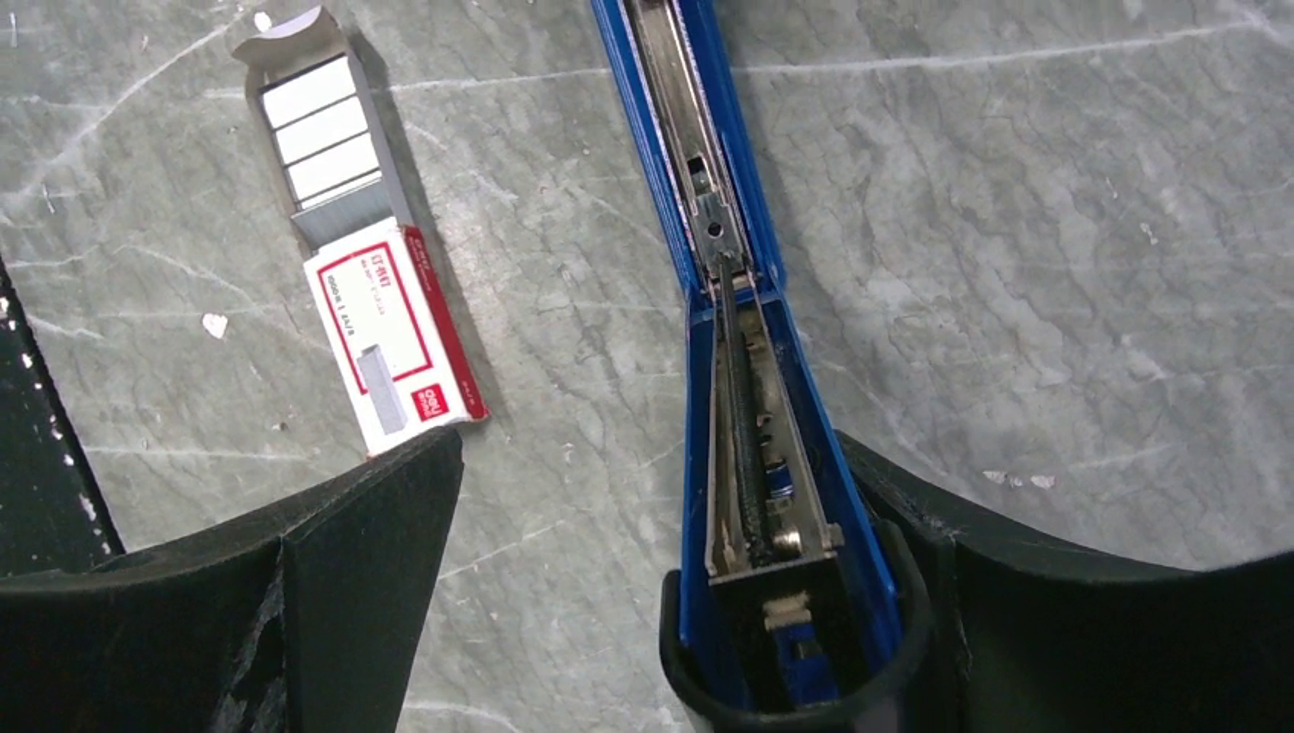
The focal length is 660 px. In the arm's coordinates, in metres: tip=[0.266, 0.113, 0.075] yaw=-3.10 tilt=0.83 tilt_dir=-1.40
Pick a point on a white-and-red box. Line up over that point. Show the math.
White-and-red box: pixel (379, 298)
Going straight down, the gripper lands at: (671, 409)
Gap right in the picture: about -0.092 m
Gap up in the picture: about 0.036 m
Picture right, in the arm's axes = (cos(yaw), sin(yaw)) = (cos(-3.10), sin(-3.10)) = (-0.999, -0.042)
Picture up, in the arm's axes = (-sin(yaw), cos(yaw)) = (0.042, -0.999)
Move = gap right * picture right + gap up * picture up = -0.092 * (-0.999, -0.042) + 0.036 * (0.042, -0.999) = (0.093, -0.032) m
New position = tip + move = (0.266, 0.113) + (0.093, -0.032) = (0.359, 0.081) m
Distance to move = sqrt(0.093^2 + (-0.032)^2) = 0.098 m
Lined up already (within 0.02 m)? 0.098 >= 0.02, so no
